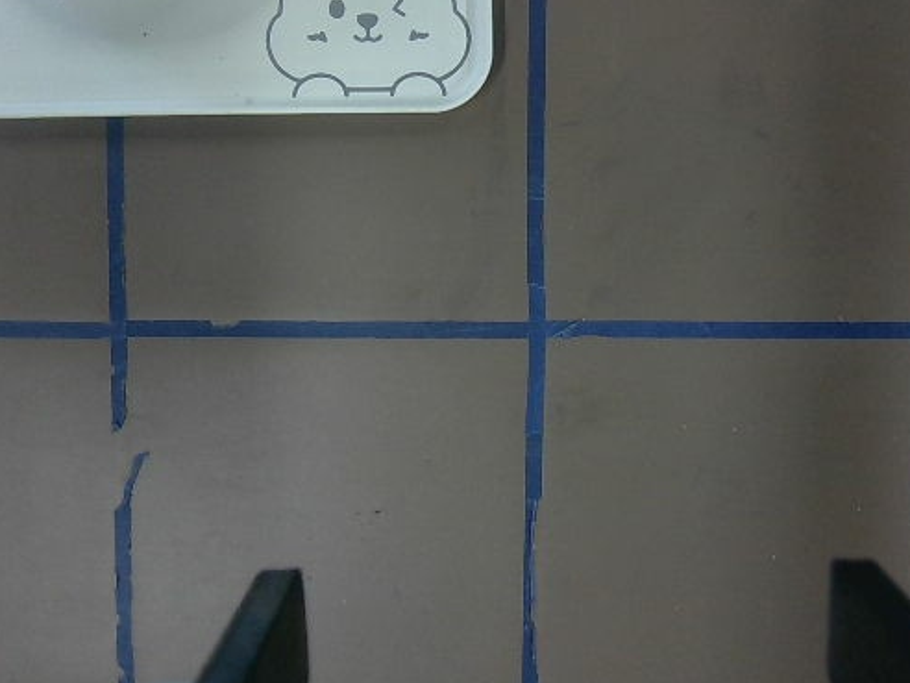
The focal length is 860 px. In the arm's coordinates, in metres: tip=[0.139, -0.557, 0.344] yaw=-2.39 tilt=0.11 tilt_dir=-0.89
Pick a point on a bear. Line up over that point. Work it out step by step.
Bear: pixel (365, 6)
Spot straight below the gripper: (516, 370)
Offset right in the image ≈ -0.082 m
Offset up in the image ≈ 0.211 m
Image right, in the arm's axes = (cos(yaw), sin(yaw)) = (cos(-2.39), sin(-2.39)) = (-0.731, -0.683)
Image up, in the arm's axes = (-sin(yaw), cos(yaw)) = (0.683, -0.731)
Move = offset right × image right + offset up × image up = -0.082 × (-0.731, -0.683) + 0.211 × (0.683, -0.731) = (0.204, -0.098) m
New position = tip + move = (0.139, -0.557) + (0.204, -0.098) = (0.343, -0.655) m
Distance to move = √(0.204² + (-0.098)²) = 0.226 m
Lined up before moving (within 0.02 m)? 0.226 ≥ 0.02, so no
